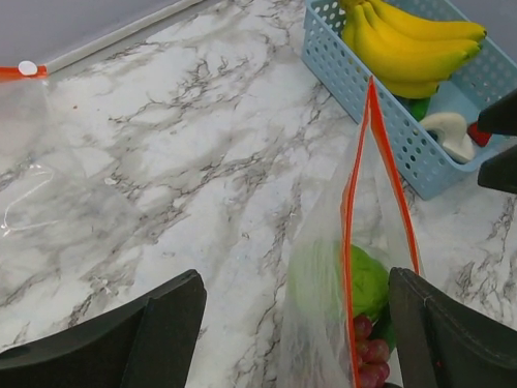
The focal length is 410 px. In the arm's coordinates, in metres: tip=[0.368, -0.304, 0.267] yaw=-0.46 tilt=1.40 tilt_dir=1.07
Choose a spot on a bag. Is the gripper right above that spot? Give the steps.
Bag: at (50, 221)
Going straight down, the gripper lands at: (245, 385)
Offset right in the image ≈ -0.198 m
Offset up in the image ≈ 0.142 m
Image right, in the arm's axes = (cos(yaw), sin(yaw)) = (cos(-0.46), sin(-0.46)) = (0.896, -0.444)
Image up, in the arm's axes = (-sin(yaw), cos(yaw)) = (0.444, 0.896)
Move = offset right · image right + offset up · image up = -0.198 · (0.896, -0.444) + 0.142 · (0.444, 0.896) = (-0.114, 0.215) m
Goal = tip + move = (0.368, -0.304) + (-0.114, 0.215) = (0.254, -0.089) m
Length of the move = √((-0.114)² + 0.215²) = 0.243 m
Lined up (within 0.02 m)? 0.243 ≥ 0.02, so no
